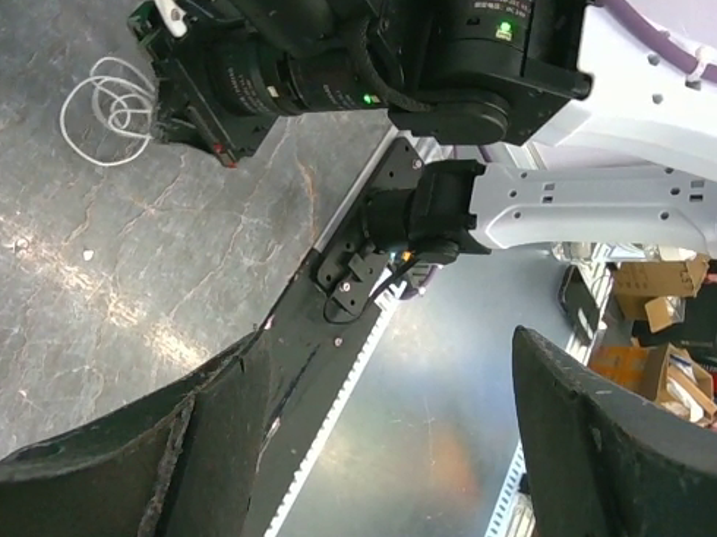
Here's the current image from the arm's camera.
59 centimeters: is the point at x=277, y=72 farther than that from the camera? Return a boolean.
False
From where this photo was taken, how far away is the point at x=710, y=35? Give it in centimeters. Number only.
58.2
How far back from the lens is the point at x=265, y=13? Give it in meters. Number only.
0.244
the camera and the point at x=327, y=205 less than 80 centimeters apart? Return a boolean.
True
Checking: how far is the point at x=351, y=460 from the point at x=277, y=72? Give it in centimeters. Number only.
41.3
